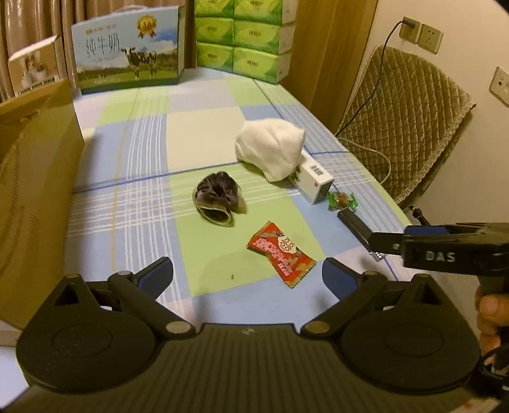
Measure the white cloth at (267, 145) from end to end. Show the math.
Real span ≈ 8.4 cm
Endpoints: (240, 131), (298, 162)
Apparent span = √((298 − 240)² + (162 − 131)²) = 66 px
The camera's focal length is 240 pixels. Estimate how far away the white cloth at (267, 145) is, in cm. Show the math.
Depth = focal length × real span ÷ apparent span = 240 × 8.4 ÷ 66 = 30.5 cm
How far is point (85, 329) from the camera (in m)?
0.048
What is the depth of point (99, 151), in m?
0.327
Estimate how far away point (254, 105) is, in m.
0.464
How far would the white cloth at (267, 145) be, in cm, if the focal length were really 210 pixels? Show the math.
Depth = focal length × real span ÷ apparent span = 210 × 8.4 ÷ 66 = 26.7 cm
